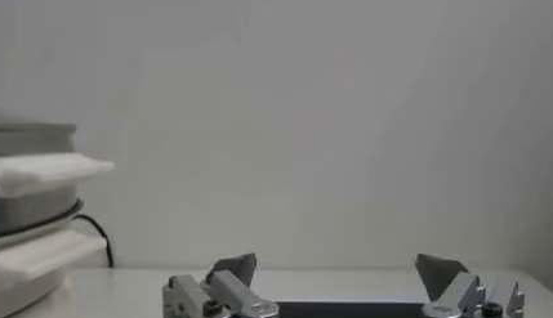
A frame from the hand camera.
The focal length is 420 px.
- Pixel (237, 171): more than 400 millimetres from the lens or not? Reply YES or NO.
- YES.
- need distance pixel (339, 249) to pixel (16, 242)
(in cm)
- 44.0 centimetres.
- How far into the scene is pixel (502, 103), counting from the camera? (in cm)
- 58.5 centimetres.
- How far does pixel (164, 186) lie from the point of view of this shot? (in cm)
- 65.2 centimetres.
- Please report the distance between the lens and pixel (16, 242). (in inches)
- 11.6 inches.
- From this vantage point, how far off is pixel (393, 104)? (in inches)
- 23.7 inches.
